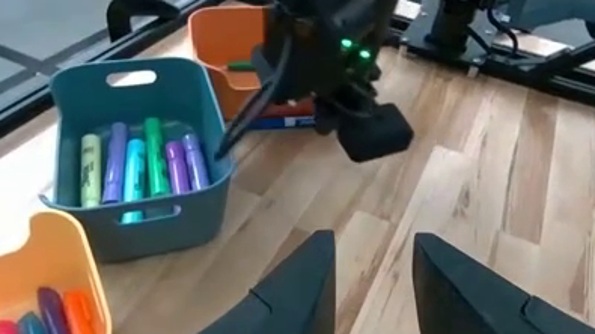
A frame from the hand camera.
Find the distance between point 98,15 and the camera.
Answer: 269.8 cm.
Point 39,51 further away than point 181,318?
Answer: Yes.
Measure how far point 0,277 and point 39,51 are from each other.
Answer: 231.6 cm.
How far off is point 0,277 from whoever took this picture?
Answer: 36.1 cm.
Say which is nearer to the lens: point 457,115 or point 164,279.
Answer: Point 164,279.
